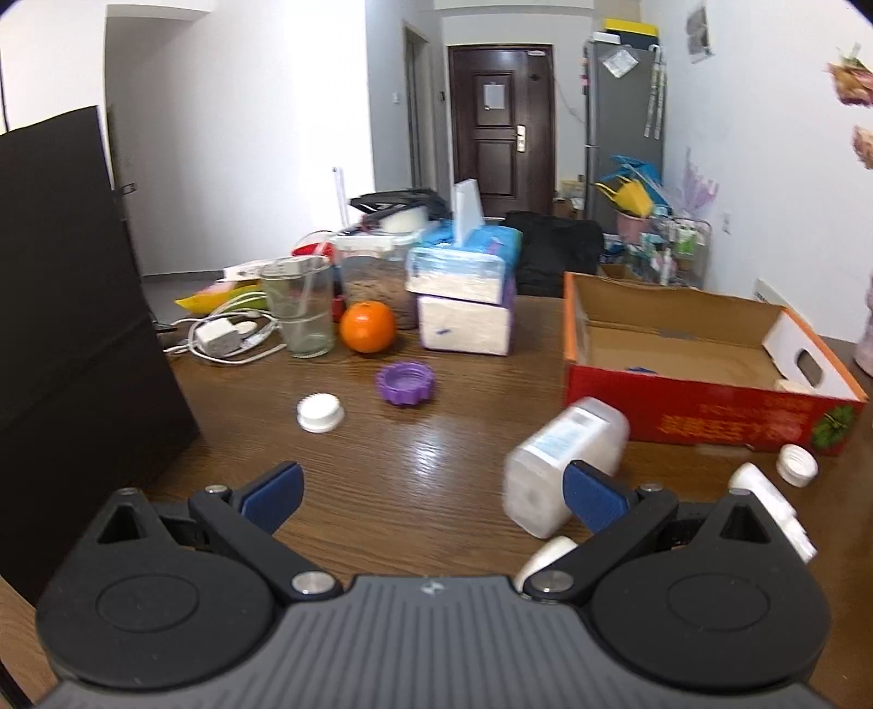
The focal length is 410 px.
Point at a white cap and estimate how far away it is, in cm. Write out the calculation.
Location: (320, 412)
Edges: (297, 412), (344, 412)
Size in the image = 344 - 297 = 47 px
Real size ≈ 4.4 cm
Depth = focal length * real size / size in the image = 410 * 4.4 / 47 = 38.4 cm
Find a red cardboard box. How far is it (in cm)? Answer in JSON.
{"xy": [716, 355], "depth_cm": 44.0}
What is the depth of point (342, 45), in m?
2.06
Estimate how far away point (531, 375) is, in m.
0.43
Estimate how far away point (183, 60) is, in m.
2.22
